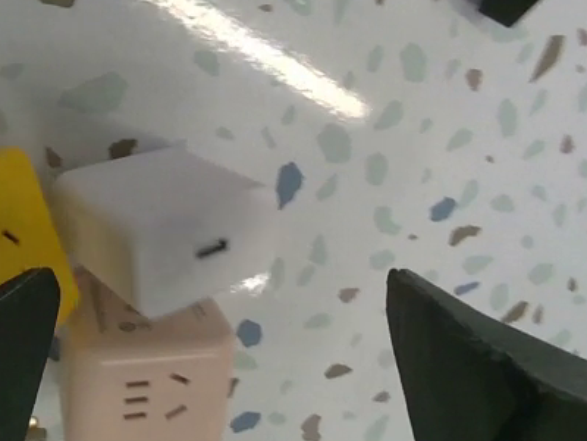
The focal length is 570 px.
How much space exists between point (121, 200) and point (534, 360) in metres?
0.126

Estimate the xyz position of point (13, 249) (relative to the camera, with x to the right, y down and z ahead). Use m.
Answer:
(-0.080, 0.008, 0.158)

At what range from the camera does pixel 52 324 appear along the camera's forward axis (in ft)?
0.467

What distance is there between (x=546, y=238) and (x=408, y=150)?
116 mm

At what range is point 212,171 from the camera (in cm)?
19.6

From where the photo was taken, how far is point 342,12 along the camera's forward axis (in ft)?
0.760

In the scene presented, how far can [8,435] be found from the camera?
0.381ft

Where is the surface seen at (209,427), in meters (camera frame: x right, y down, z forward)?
(-0.031, 0.074, 0.209)

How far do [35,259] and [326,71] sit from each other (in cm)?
13.8

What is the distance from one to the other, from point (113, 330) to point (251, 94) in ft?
0.344

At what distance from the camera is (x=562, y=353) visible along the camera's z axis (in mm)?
96

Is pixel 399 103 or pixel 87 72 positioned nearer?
pixel 87 72

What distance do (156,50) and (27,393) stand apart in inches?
5.12

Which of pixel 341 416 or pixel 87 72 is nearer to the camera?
pixel 87 72

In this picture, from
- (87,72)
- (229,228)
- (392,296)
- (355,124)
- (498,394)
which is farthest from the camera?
(355,124)

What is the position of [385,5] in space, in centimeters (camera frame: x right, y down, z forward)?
(3.9, -9.1, 23.9)

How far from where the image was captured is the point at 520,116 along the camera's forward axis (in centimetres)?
29.2

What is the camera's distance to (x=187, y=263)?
6.73 inches

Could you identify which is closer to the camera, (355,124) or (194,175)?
(194,175)

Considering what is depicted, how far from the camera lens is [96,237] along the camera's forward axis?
17.5 centimetres

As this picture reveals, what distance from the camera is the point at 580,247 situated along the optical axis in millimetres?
348

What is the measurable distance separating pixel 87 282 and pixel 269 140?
9.3cm

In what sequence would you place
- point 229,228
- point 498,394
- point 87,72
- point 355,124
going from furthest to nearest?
point 355,124 > point 87,72 > point 229,228 > point 498,394
